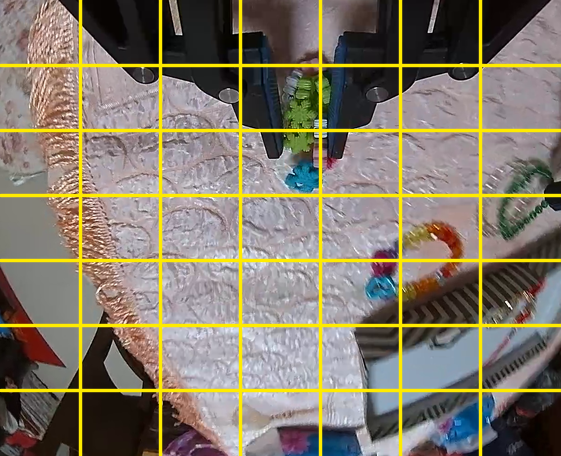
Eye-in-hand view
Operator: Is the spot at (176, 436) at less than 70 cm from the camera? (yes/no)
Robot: no
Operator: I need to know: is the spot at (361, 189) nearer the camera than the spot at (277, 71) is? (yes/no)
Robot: no
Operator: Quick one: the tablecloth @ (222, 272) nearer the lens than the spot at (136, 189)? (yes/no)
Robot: no
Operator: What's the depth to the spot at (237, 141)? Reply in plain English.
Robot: 13.3 cm or so.
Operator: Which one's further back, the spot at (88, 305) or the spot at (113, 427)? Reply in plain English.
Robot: The spot at (88, 305) is further away.
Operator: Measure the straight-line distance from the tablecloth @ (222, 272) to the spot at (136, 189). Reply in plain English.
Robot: Just about 7.0 cm.
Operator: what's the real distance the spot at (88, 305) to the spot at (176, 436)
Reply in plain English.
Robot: The distance is about 94.1 cm.
